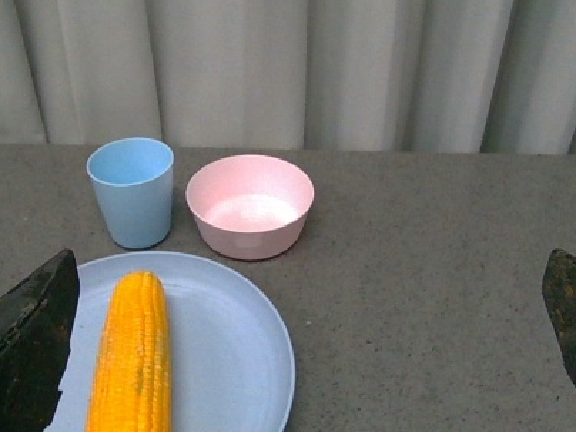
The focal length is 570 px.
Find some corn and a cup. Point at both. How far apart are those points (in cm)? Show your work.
Corn: pixel (127, 429), depth ≈ 31.9 cm
Cup: pixel (130, 171), depth ≈ 54.6 cm
Offset across the image ≈ 14.0 cm
Depth offset = 54.6 − 31.9 = 22.7 cm
Distance = √(offset across the image² + depth offset²) = √(14.0² + 22.7²) = 26.7 cm
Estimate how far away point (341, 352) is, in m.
0.425
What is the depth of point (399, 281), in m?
0.487
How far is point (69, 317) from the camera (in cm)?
8.5
